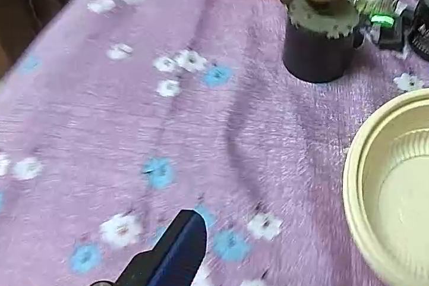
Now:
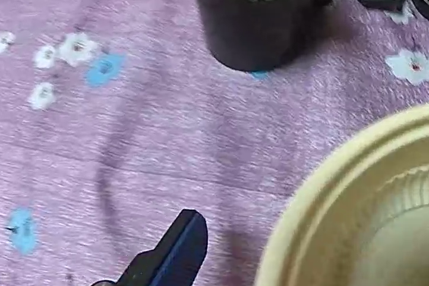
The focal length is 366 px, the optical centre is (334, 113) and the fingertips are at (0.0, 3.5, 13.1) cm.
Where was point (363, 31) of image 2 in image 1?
[380, 62]
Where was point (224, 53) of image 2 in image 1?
[298, 71]
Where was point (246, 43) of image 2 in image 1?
[316, 64]
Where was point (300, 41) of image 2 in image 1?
[344, 66]
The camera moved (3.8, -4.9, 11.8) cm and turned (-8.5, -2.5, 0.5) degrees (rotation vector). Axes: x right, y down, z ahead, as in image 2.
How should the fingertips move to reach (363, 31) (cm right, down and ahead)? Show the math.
In image 1: (380, 62)
Lens distortion: small
Corrected for the turn = (380, 62) rotated by (8.5, 2.5, -0.5) degrees = (397, 4)
Disparity in x = 397 − 363 = 34 px
Pixels from centre = 397 − 334 = 63 px
Depth = (focal length × move right − pixels from centre × move ahead) ÷ disparity = (366 × 3.8 − 63 × 11.8) ÷ 34 = (1390.8 − 743.4) ÷ 34 = 647.4 ÷ 34 = 19.0 cm
Right of the camera = (x − centre x) × depth ÷ focal length = (363 − 334) × 19.0 ÷ 366 = 1.5 cm
Down from the camera = (y − centre y) × depth ÷ focal length = (31 − 113) × 19.0 ÷ 366 = -4.3 cm
From the fingertips = (right, down, depth) − fingertips = (1.5, -4.3, 19.0) − (0.0, 3.5, 13.1) = (1.5, -7.8, 5.9) cm
Between the fingers? no
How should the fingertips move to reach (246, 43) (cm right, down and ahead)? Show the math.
In image 1: (316, 64)
Lens distortion: small
Corrected for the turn = (316, 64) rotated by (8.5, 2.5, -0.5) degrees = (331, 7)
Disparity in x = 331 − 246 = 85 px
Pixels from centre = 331 − 334 = -3 px
Depth = (focal length × move right − pixels from centre × move ahead) ÷ disparity = (366 × 3.8 − (-3) × 11.8) ÷ 85 = (1390.8 − (-35.4)) ÷ 85 = 1426.2 ÷ 85 = 16.8 cm
Right of the camera ≈ -4.2 cm
Down from the camera ≈ -3.4 cm
From the fingertips = (right, down, depth) − fingertips = (-4.2, -3.4, 16.8) − (0.0, 3.5, 13.1) = (-4.2, -6.9, 3.7) cm
Between the fingers? no
